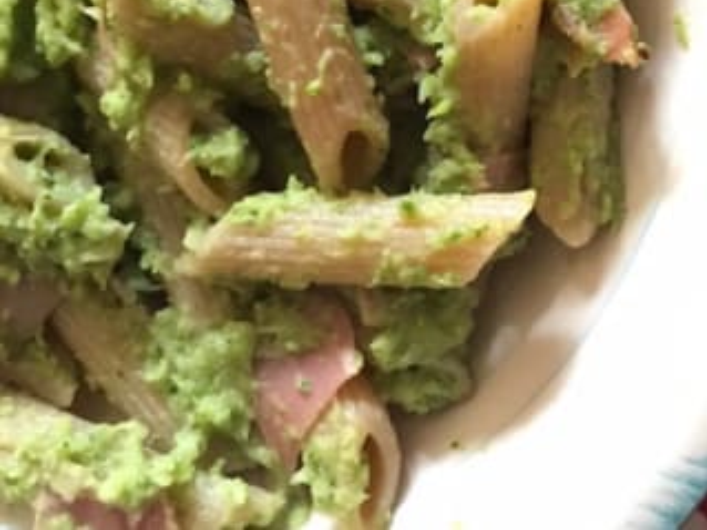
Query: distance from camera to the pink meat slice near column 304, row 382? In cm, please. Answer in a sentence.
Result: I'd estimate 35.6 centimetres.
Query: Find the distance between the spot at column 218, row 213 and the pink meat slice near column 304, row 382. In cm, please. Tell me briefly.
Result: Straight line: 2.5 centimetres.
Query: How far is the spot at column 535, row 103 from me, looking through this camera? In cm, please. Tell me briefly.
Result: Roughly 35.9 centimetres from the viewpoint.
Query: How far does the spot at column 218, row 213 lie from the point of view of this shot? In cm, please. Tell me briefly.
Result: Looks like 35.7 centimetres.
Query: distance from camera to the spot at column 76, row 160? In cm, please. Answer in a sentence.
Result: I'd estimate 36.1 centimetres.
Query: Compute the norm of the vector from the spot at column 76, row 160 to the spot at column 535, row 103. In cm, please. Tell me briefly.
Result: About 6.1 centimetres apart.
